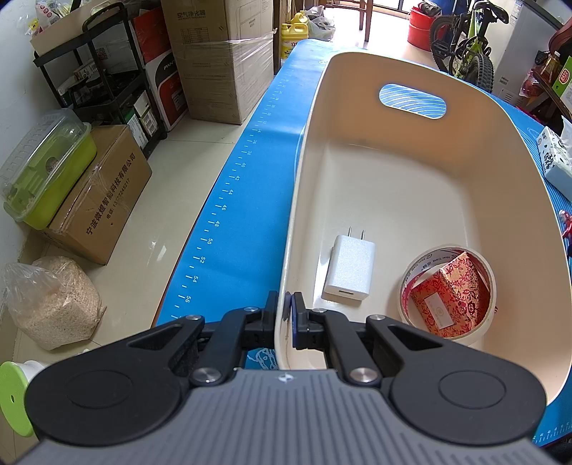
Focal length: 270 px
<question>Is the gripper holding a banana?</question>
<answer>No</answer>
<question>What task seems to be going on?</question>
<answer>Sorting items in a bin</answer>
<question>Distance of the blue mat seen at (247, 200) from the lens?</question>
<answer>~268 millimeters.</answer>
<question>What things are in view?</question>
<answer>A cream bin holding a white plug adapter and a red patterned packet in a round container, a blue table covering, cardboard boxes, a black rack, a bicycle and a black gripper.</answer>
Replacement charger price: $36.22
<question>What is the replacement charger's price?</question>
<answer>$36.22</answer>
